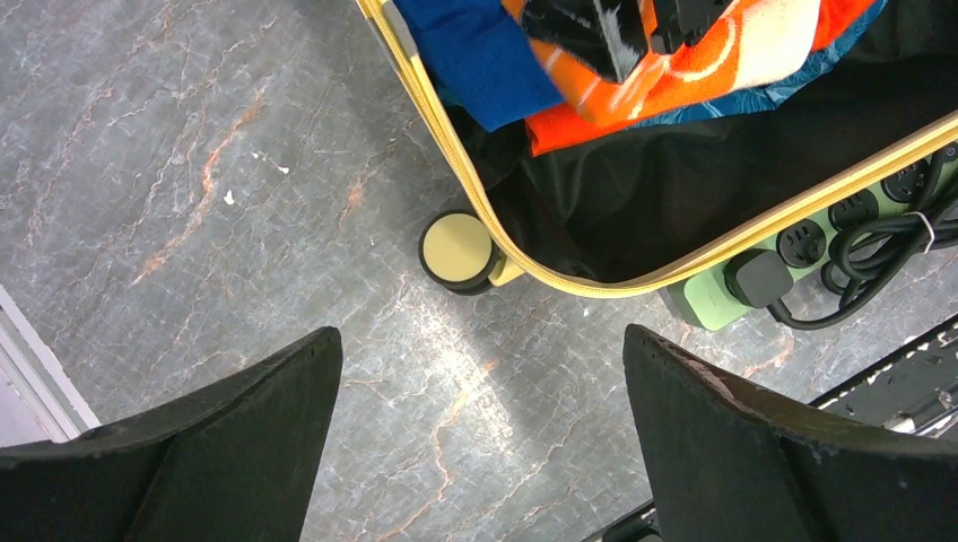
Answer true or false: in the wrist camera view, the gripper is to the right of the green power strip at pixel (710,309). False.
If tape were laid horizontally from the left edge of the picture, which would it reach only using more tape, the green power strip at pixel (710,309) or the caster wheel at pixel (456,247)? The green power strip.
